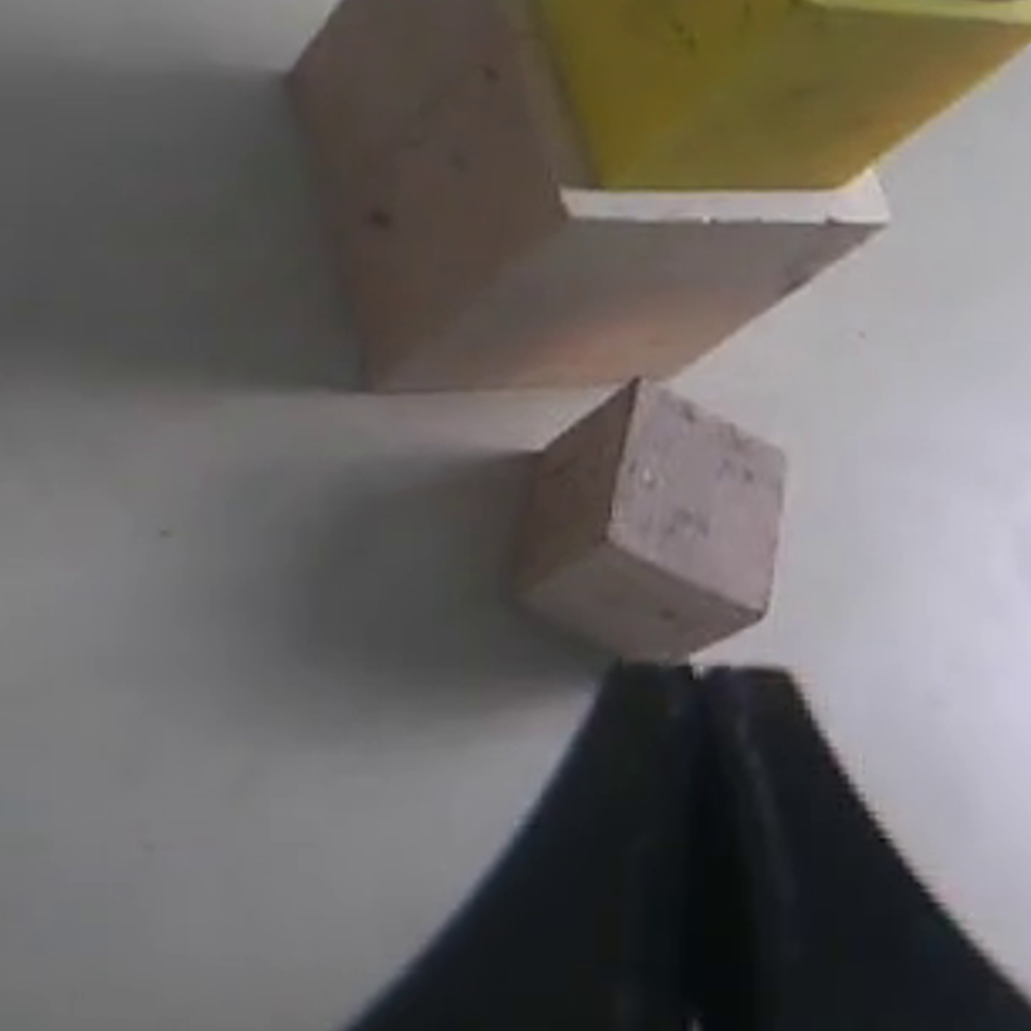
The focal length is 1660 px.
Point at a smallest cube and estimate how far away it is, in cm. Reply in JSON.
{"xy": [647, 556], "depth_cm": 31.2}
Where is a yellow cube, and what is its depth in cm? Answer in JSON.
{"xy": [721, 69], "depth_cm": 26.5}
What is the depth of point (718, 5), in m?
0.263
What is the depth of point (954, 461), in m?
0.436
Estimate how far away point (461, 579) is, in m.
0.335
